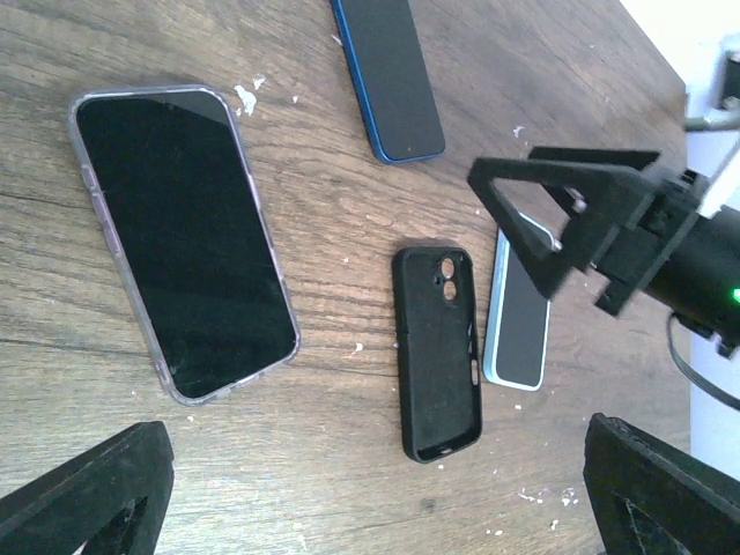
Relative to the camera, what is the 3D location of the blue phone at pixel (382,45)? Give three values in mm along the axes x right, y up, z backward. Answer: (5, 164, -314)
